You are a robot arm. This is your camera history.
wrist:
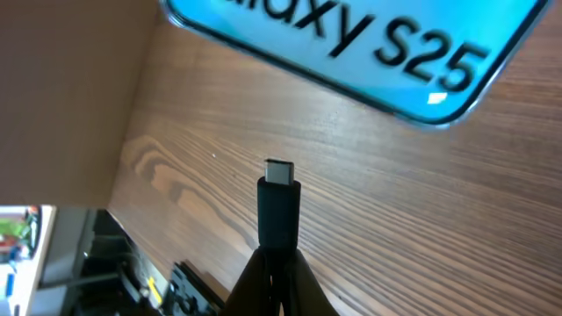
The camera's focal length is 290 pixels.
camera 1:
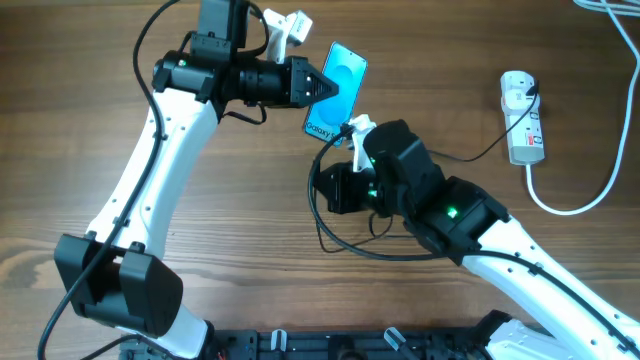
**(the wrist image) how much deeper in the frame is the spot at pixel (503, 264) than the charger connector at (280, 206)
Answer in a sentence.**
The range offset of the spot at pixel (503, 264) beyond the charger connector at (280, 206) is 14.5cm.

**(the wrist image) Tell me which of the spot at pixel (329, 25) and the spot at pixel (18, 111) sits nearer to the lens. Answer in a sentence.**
Out of the spot at pixel (329, 25) and the spot at pixel (18, 111), closest to the camera is the spot at pixel (329, 25).

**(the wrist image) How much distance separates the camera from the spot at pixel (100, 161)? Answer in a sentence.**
The range from the camera to the spot at pixel (100, 161) is 73.3cm.

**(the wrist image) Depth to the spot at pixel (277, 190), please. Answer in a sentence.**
The distance between the lens and the spot at pixel (277, 190) is 8.3cm.

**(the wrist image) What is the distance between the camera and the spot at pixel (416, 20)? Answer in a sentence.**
The camera's distance to the spot at pixel (416, 20) comes out to 7.1cm.

